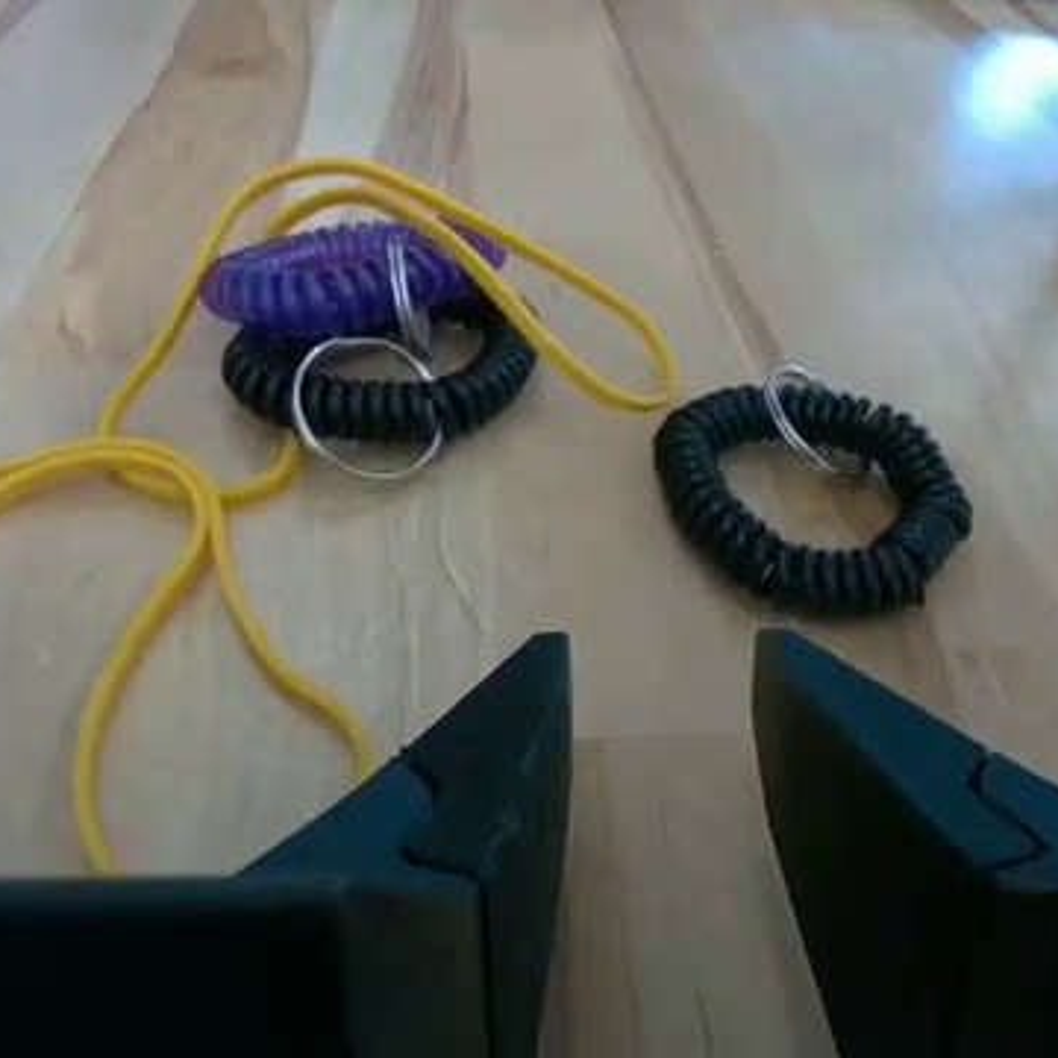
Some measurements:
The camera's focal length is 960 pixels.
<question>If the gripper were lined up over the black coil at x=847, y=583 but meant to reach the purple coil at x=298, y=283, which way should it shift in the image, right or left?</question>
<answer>Left</answer>
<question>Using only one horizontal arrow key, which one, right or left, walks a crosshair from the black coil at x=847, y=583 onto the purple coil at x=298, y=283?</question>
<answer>Left</answer>
